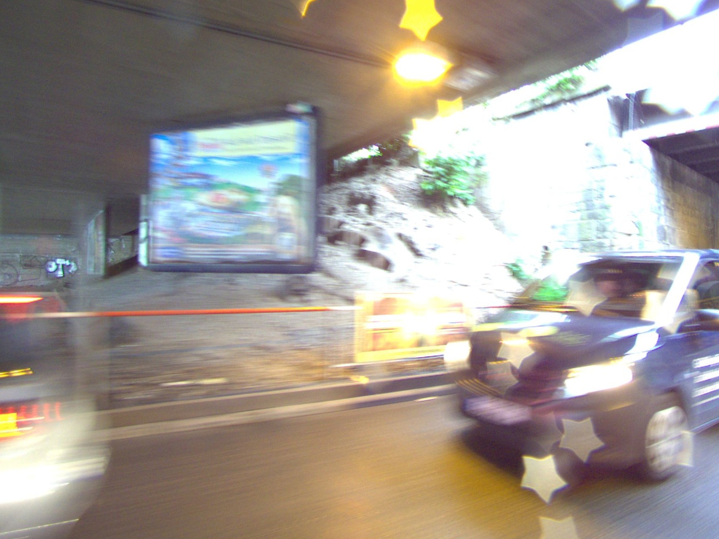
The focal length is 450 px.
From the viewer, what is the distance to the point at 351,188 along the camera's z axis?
13.2m

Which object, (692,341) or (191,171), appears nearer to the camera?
(692,341)

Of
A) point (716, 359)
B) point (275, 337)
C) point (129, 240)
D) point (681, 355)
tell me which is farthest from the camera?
point (129, 240)

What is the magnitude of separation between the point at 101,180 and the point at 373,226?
36.9ft

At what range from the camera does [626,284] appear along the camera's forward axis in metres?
5.62

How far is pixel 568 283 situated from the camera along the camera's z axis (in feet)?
17.8

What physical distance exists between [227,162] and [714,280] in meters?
7.83

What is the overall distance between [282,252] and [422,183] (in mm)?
5404

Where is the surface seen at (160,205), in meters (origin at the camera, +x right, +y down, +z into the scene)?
(-4.05, -1.25, 9.33)

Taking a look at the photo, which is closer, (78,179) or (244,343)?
(244,343)

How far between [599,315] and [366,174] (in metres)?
11.7

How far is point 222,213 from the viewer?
874 centimetres

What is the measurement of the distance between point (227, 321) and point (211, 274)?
2.81m

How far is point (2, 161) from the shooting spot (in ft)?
44.8

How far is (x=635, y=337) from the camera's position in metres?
3.30

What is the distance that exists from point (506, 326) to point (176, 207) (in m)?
7.43

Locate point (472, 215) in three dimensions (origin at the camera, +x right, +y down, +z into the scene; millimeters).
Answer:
(3194, -1475, 12504)

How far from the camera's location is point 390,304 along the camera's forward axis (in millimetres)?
6012

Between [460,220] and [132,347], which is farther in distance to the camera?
[460,220]

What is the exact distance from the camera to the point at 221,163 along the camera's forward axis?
8.82m

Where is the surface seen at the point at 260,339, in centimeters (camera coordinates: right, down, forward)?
(-147, 99, 670)

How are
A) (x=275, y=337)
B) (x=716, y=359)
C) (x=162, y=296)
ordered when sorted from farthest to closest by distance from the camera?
1. (x=162, y=296)
2. (x=275, y=337)
3. (x=716, y=359)

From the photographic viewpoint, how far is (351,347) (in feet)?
22.1
